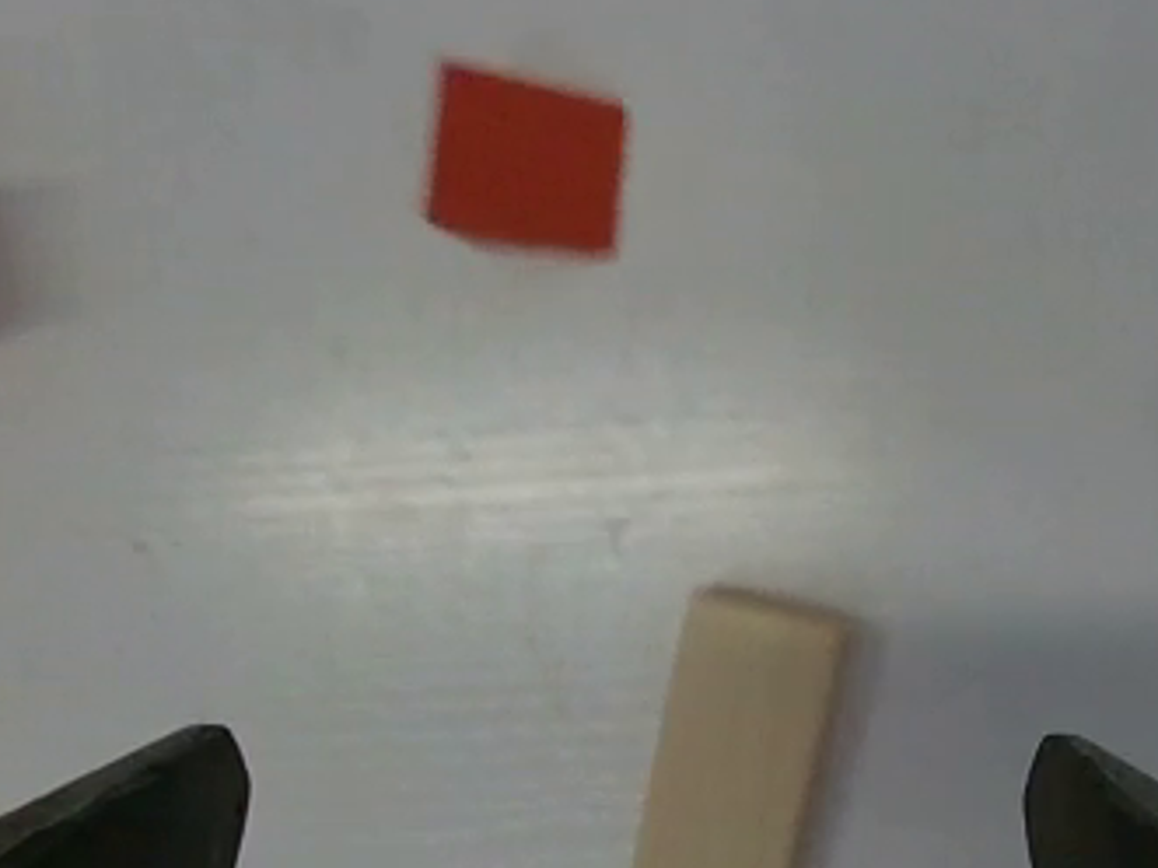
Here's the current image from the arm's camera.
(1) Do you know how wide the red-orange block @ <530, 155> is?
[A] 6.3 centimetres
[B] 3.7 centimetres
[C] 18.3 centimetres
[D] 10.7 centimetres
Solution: [B] 3.7 centimetres
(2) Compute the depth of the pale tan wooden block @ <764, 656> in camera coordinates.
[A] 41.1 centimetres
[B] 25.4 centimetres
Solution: [B] 25.4 centimetres
